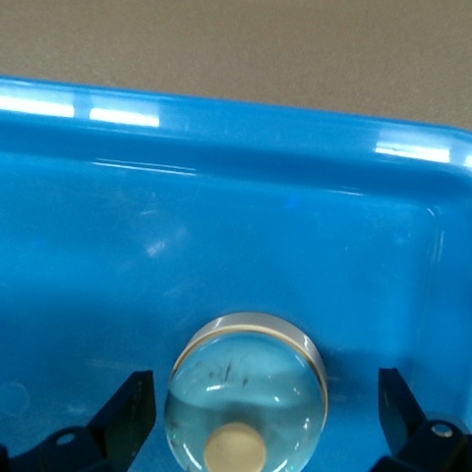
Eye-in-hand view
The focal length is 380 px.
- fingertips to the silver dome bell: 4 centimeters
